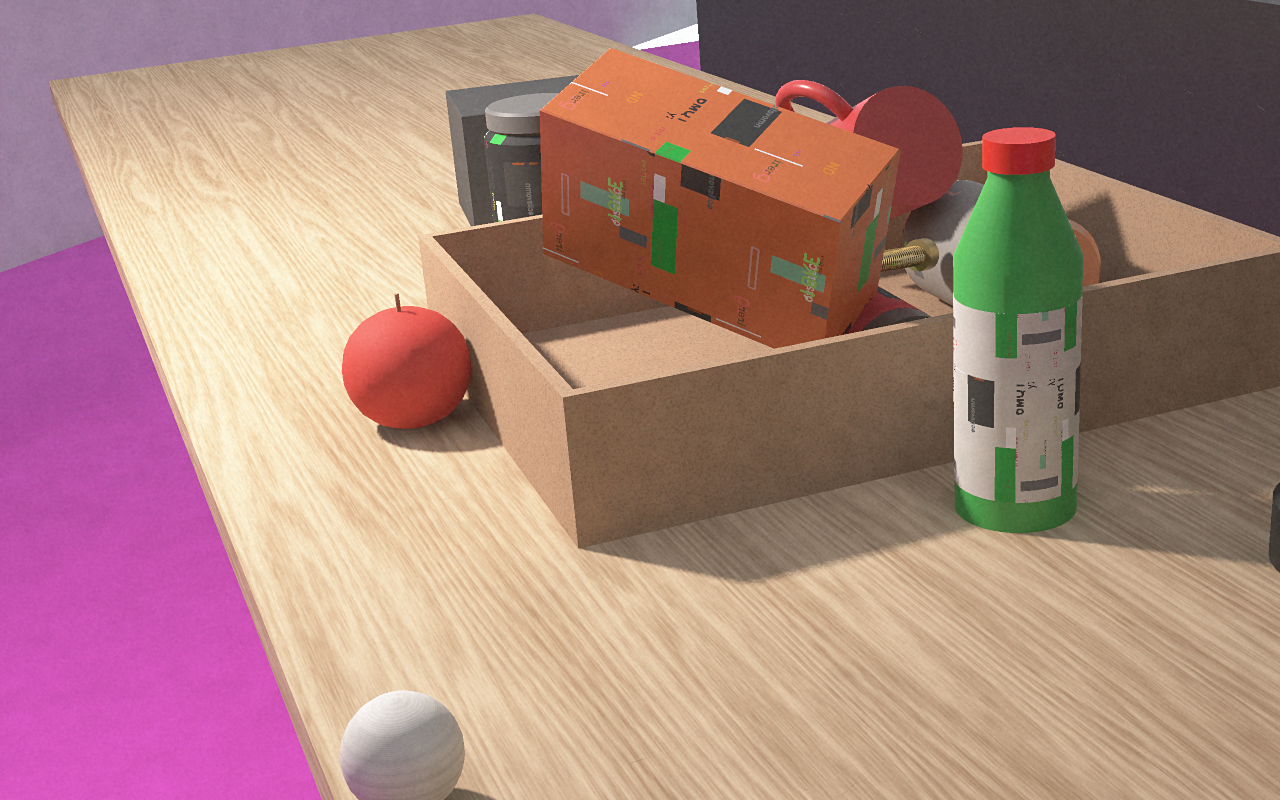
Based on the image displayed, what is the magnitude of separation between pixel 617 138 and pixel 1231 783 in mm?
415

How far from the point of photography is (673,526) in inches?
29.61

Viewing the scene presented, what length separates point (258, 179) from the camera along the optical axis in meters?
1.474

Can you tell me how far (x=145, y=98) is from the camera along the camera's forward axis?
190.8 cm

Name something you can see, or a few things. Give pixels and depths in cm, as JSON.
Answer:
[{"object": "bottle", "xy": [1017, 343], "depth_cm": 68.6}, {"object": "box", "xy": [714, 201], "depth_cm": 78.1}]

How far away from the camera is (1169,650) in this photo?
621 mm

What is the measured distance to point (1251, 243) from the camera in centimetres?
85.4

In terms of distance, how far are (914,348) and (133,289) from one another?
2.150 feet

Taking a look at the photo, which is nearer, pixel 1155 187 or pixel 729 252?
pixel 729 252

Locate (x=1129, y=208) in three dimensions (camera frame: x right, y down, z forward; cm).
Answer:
(28.9, -11.3, 95.0)

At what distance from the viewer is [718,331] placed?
98.8 centimetres

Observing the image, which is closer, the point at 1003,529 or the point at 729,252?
the point at 1003,529

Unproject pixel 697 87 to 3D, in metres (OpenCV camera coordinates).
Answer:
(0.029, -0.160, 0.822)

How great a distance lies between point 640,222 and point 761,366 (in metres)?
0.121

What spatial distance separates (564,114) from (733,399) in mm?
175

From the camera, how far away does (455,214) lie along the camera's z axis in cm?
130.5

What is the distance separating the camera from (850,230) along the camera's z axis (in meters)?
0.766
